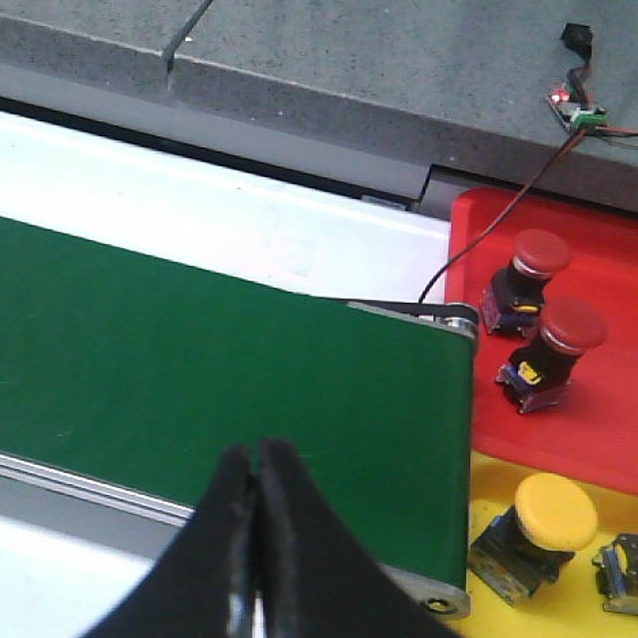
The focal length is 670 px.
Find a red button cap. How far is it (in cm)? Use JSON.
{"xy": [539, 248], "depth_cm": 43.5}
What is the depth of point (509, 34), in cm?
59.8
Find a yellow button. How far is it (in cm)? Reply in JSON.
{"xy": [558, 517], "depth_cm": 31.0}
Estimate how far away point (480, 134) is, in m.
0.49
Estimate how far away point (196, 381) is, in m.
0.35
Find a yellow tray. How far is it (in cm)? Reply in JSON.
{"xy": [563, 620], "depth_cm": 35.4}
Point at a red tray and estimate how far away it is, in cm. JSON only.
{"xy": [618, 435], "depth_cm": 43.4}
